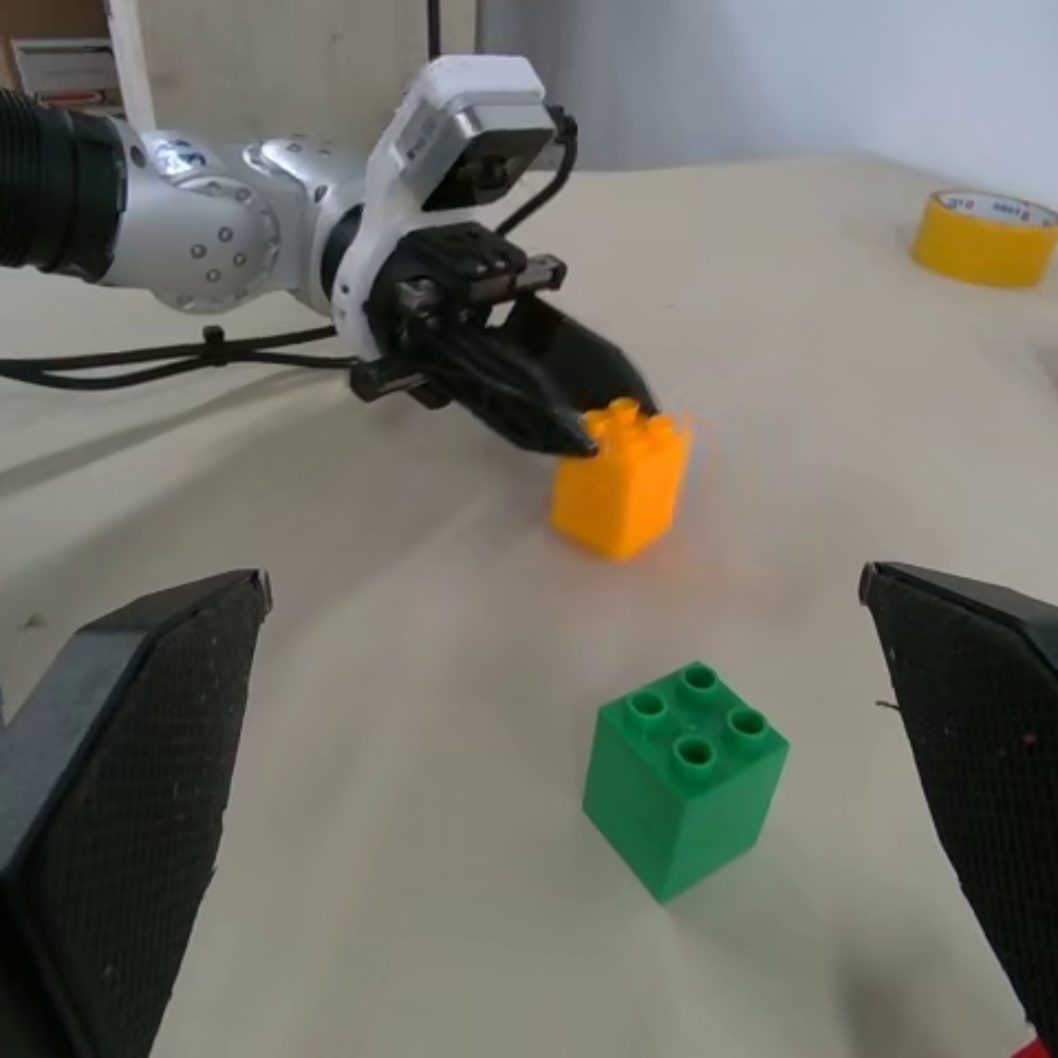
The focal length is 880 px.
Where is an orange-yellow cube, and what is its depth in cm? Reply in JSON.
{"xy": [620, 481], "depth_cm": 28.5}
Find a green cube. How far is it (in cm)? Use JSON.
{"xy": [686, 779], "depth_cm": 18.5}
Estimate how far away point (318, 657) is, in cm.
25.7
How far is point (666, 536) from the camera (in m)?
0.314
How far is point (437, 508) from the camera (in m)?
0.320
